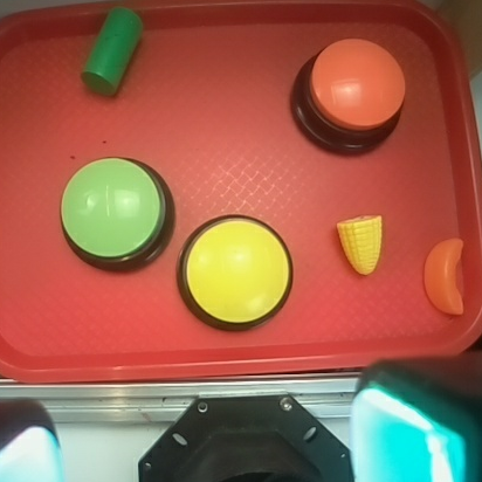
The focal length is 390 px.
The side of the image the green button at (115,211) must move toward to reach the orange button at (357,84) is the right.
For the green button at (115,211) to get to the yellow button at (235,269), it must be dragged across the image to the right.
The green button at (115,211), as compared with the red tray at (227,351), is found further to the left in the image.
